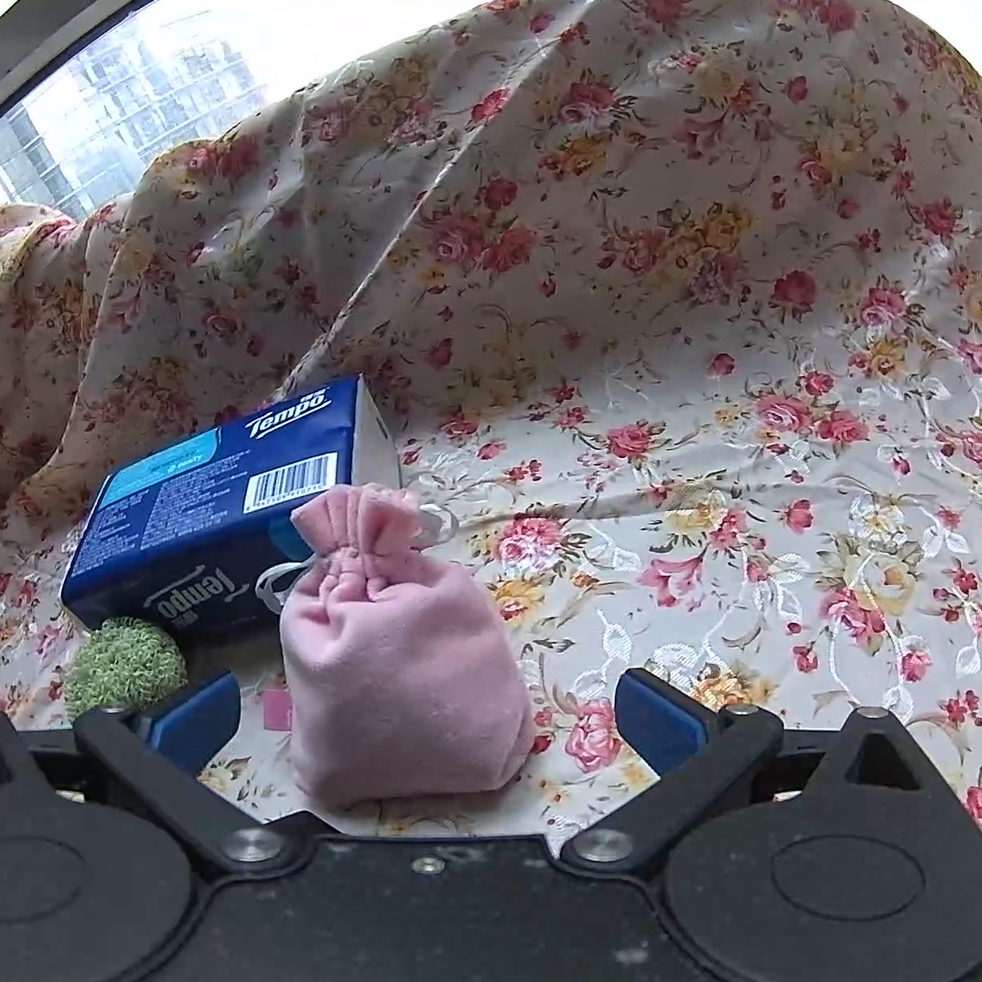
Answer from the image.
Since the floral cloth located at column 779, row 480 won't move, the pink drawstring pouch must go to the right in the image to meet it.
Toward the pink drawstring pouch, the floral cloth located at column 779, row 480 must move in the image in this vertical direction: down.
